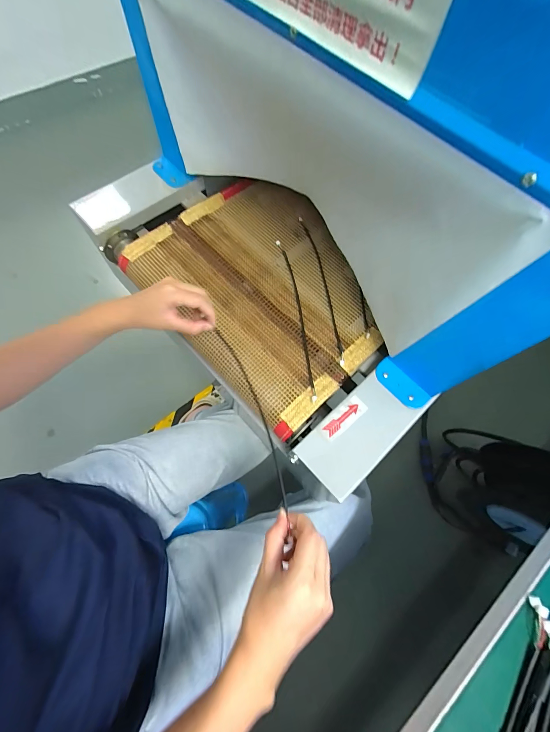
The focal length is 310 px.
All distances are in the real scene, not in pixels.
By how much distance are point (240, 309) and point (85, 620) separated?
1.267 ft

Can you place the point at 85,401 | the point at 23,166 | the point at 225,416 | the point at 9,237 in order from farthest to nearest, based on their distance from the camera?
the point at 9,237
the point at 23,166
the point at 85,401
the point at 225,416

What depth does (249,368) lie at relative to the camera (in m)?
0.438

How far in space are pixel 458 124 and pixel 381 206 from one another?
0.138 meters

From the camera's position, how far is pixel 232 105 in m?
0.379

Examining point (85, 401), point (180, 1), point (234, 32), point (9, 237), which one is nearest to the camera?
point (234, 32)

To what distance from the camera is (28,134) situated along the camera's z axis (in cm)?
162.3

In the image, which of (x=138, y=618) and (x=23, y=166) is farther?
(x=23, y=166)

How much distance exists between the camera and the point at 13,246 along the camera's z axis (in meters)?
1.977

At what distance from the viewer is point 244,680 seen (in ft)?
0.775

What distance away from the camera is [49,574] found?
28.2 centimetres

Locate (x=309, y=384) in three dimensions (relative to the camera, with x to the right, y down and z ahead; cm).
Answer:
(4.7, 2.5, 42.6)

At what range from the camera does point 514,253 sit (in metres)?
0.222

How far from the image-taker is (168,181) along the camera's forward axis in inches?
21.78

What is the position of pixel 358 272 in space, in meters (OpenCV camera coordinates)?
(0.120, -0.134, 0.444)

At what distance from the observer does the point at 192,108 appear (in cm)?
44.1

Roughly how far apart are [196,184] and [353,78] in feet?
1.327

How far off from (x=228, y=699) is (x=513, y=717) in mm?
197

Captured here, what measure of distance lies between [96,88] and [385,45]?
2.254 m

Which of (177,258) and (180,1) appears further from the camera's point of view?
(177,258)

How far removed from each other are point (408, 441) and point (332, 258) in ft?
2.499

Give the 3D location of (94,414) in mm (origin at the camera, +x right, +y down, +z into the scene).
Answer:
(-642, 173, 1104)

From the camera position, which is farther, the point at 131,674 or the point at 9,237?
the point at 9,237
